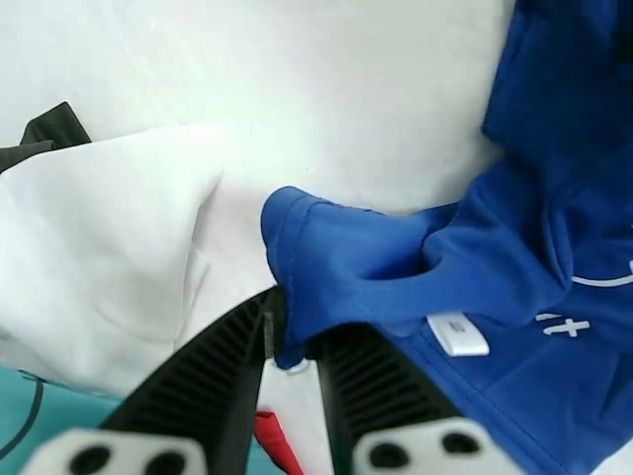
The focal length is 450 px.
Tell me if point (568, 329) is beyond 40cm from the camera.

No.

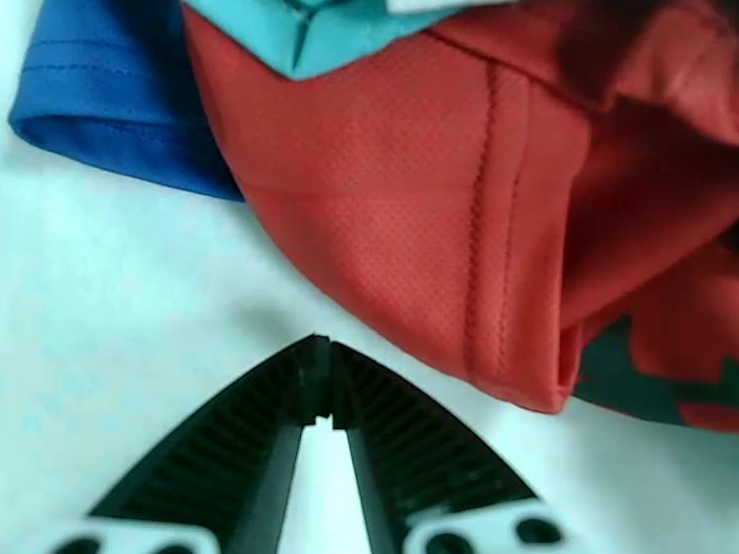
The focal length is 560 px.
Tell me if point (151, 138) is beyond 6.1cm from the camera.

Yes.

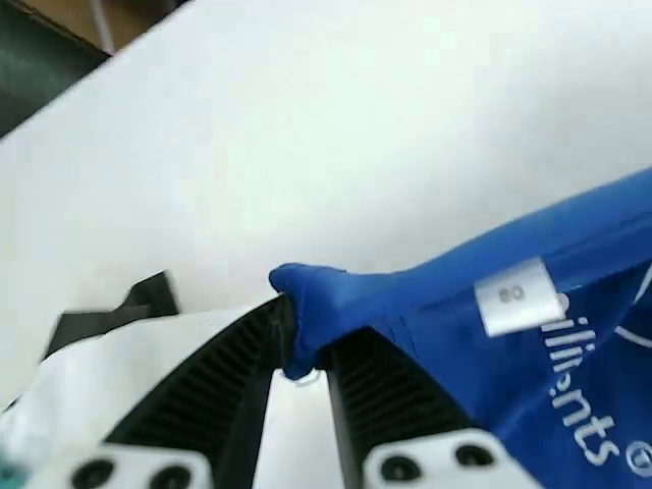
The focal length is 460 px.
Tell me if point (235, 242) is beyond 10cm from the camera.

Yes.

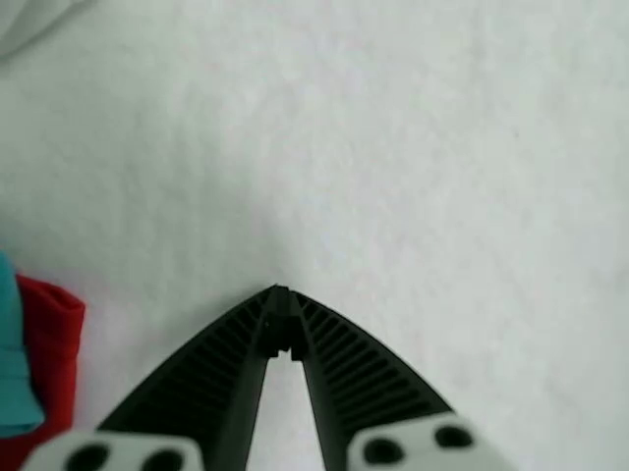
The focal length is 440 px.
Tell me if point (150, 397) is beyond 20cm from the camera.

No.

